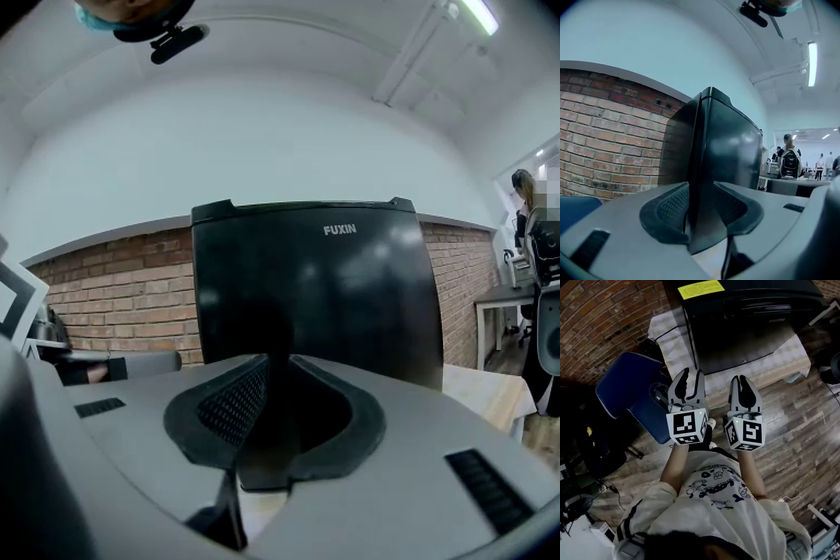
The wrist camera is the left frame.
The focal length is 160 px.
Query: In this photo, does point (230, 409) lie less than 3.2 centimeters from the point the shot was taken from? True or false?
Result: False
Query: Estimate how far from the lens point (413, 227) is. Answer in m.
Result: Approx. 0.258 meters
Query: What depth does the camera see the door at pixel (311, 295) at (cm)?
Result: Approx. 20.9 centimeters
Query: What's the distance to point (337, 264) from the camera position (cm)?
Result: Approx. 22.1 centimeters
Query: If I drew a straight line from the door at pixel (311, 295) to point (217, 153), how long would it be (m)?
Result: Approx. 0.781 meters
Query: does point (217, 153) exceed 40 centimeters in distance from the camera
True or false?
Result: True
